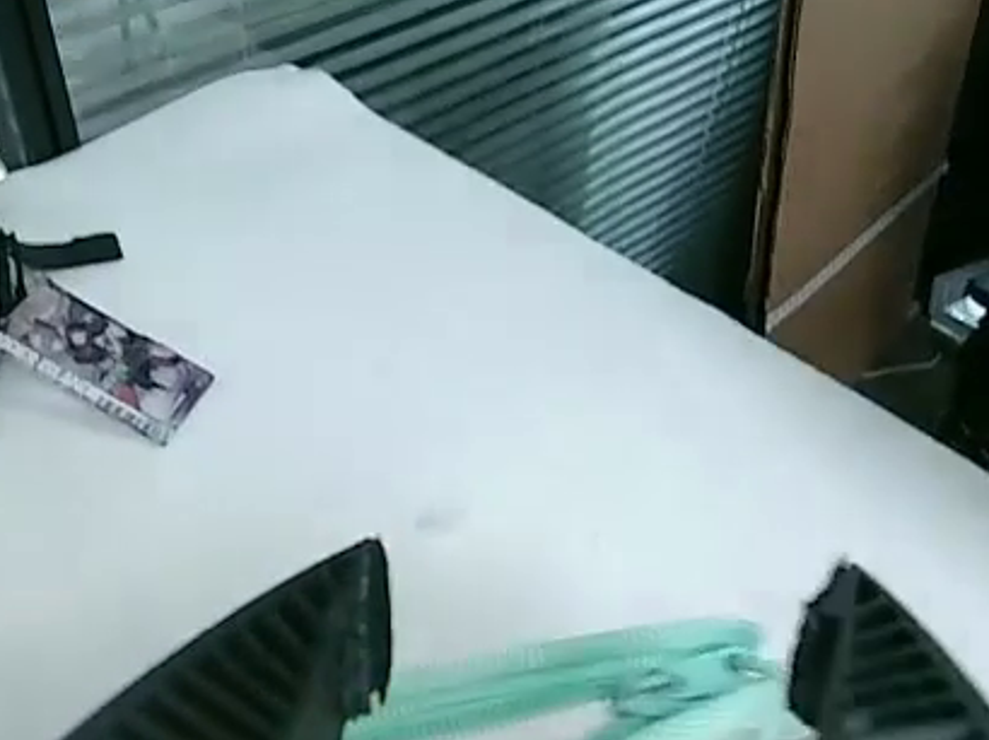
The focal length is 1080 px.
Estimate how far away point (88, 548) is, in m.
0.46
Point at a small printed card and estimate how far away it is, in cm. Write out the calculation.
Pixel: (136, 379)
Edges: (12, 308), (189, 411)
Span in pixels = sqrt((189 - 12)^2 + (411 - 308)^2) = 205 px
Actual span ≈ 9.3 cm
Distance = focal length * actual span / span in pixels = 1080 * 9.3 / 205 = 49.0 cm
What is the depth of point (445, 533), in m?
0.47
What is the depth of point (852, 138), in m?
1.14
